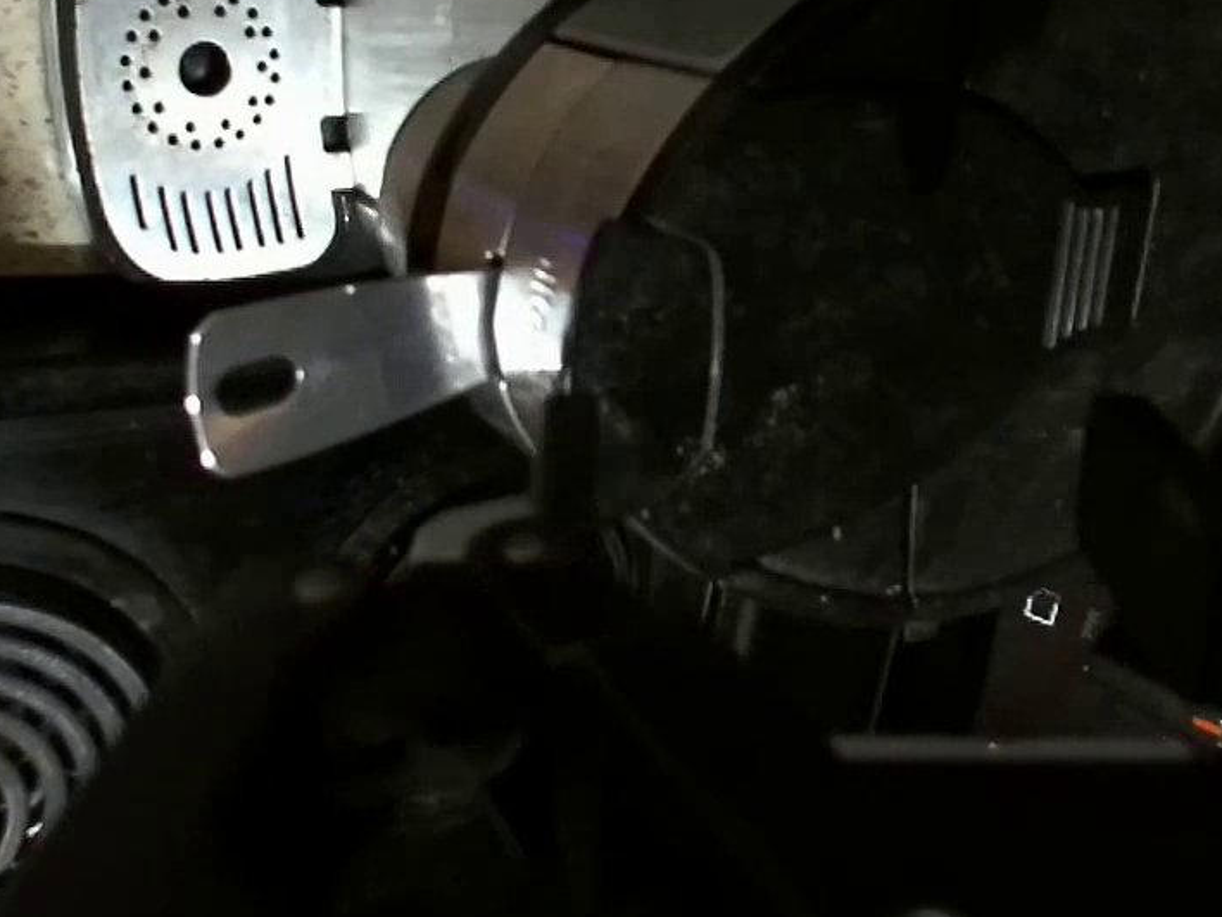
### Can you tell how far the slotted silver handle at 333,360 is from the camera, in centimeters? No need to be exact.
roughly 20 centimeters

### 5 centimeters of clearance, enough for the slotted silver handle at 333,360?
yep

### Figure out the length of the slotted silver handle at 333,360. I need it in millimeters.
roughly 51 millimeters

